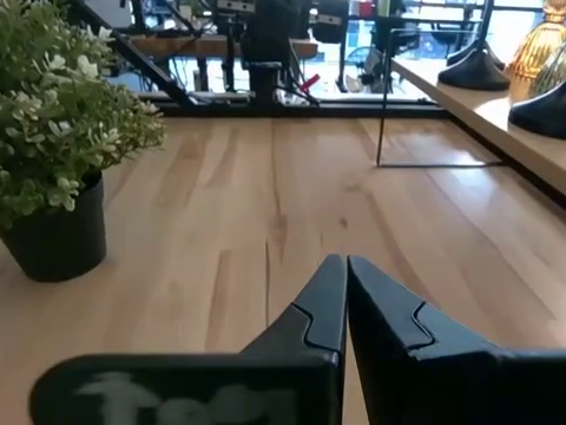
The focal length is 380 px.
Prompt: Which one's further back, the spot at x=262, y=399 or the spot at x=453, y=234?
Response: The spot at x=453, y=234 is the more distant one.

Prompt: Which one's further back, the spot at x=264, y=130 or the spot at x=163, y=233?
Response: The spot at x=264, y=130 is the more distant one.

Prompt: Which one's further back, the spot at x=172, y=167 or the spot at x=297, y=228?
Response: The spot at x=172, y=167 is the more distant one.

